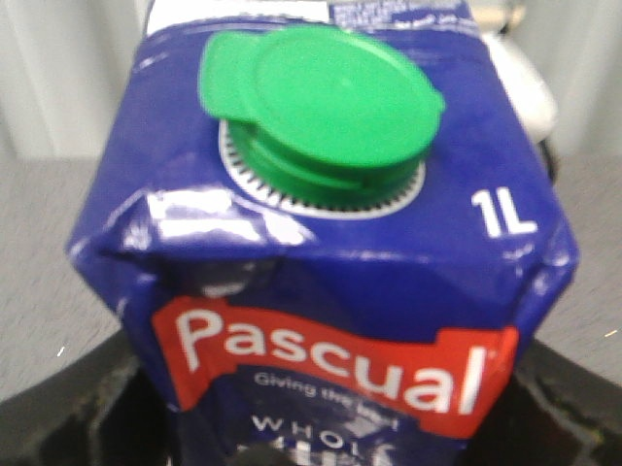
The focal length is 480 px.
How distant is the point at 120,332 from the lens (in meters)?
0.088

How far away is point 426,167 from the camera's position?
6.3cm

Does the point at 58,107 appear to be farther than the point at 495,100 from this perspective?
Yes

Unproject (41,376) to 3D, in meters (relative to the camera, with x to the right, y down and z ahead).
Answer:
(-0.174, 0.106, 0.308)

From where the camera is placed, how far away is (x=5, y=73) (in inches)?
19.51

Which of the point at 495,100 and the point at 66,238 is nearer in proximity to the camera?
the point at 495,100

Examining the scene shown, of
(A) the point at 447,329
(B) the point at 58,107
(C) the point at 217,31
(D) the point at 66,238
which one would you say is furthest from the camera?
(B) the point at 58,107

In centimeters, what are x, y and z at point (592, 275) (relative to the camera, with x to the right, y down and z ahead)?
(22.6, 5.1, 38.7)

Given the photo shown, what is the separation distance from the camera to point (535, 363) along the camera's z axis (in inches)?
3.03

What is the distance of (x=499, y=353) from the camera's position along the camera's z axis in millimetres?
63

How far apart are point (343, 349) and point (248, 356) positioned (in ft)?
0.046

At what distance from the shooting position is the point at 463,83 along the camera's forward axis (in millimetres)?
75

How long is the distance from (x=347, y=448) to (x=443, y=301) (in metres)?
0.038

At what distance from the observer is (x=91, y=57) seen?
0.490 m

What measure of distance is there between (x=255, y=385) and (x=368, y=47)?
53 mm

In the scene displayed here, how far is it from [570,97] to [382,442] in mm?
552

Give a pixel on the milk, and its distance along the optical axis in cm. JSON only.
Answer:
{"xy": [321, 244], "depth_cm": 5.6}

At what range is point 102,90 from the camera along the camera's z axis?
0.511m
